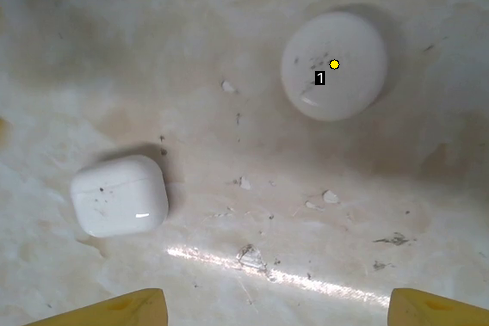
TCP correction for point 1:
right: 2.6 cm / up: 5.2 cm
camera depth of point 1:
15.1 cm
